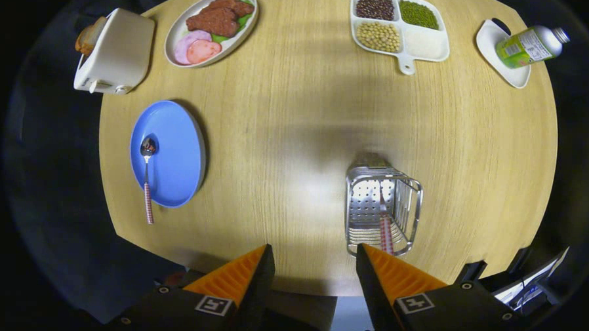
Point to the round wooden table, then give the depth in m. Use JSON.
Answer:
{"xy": [296, 115], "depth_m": 0.293}

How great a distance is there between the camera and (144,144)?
34.4 centimetres

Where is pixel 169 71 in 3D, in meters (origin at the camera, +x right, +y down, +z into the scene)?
(-0.257, -0.213, 0.339)

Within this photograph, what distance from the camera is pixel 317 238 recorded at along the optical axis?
319mm

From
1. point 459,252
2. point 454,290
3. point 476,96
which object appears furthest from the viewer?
point 459,252

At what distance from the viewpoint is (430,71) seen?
23.4 cm

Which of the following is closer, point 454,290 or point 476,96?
point 454,290

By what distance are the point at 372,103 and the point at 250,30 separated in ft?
0.780

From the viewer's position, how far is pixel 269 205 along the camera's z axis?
0.327m

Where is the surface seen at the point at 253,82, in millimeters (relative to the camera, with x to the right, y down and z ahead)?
(-65, -143, 301)

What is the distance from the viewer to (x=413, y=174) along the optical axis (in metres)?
0.265

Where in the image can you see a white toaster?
(117, 53)

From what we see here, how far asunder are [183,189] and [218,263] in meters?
0.188

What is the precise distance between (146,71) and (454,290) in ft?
1.868

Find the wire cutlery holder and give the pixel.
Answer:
(382, 208)

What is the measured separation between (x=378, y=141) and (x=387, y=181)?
6.4cm

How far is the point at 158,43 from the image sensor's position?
33.9cm

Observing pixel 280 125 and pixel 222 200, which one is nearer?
pixel 280 125

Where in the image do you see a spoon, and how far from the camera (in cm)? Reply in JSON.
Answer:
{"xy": [146, 179], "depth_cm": 35.1}

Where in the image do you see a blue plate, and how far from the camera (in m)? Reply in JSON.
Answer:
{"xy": [174, 156], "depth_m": 0.351}

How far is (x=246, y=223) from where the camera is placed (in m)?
0.343

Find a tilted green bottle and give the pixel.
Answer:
(528,46)

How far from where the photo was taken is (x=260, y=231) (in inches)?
13.40
